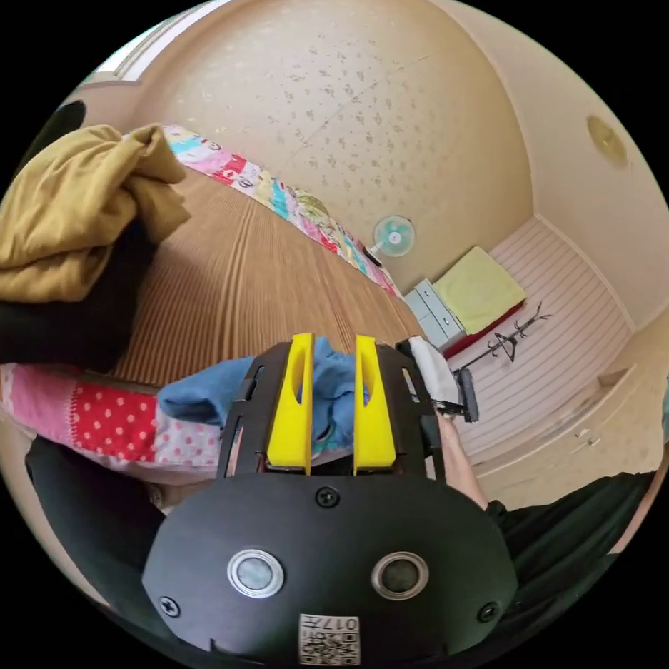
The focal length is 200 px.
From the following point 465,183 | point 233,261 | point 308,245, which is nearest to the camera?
point 233,261

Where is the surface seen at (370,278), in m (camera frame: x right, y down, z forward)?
(0.241, -0.379, 1.334)

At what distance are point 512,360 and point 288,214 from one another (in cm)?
284.8

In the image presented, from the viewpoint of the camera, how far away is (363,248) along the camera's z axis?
6.225 ft

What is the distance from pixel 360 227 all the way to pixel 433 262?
1223mm

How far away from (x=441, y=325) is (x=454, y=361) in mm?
675

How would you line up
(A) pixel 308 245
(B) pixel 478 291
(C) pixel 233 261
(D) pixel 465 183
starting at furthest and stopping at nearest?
(B) pixel 478 291 > (D) pixel 465 183 > (A) pixel 308 245 > (C) pixel 233 261

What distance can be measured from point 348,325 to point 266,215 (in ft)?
1.920

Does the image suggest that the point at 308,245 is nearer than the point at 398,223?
Yes

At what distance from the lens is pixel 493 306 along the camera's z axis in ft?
6.811

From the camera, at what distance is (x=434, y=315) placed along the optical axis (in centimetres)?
247.1

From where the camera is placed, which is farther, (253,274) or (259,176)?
(259,176)

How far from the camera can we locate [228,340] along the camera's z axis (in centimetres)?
31.5

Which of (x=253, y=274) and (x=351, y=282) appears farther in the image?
(x=351, y=282)

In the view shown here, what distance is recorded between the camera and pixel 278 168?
4.117 feet

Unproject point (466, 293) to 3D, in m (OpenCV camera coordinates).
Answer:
(1.763, -0.568, 2.337)

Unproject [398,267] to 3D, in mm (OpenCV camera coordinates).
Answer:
(798, -851, 2404)

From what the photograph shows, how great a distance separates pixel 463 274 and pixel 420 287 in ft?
2.125

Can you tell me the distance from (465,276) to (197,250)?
116.77 inches

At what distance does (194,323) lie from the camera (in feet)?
0.928

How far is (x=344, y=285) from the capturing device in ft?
2.918

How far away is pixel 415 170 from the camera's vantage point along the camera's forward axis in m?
1.472

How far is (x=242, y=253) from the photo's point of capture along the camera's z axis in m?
0.488
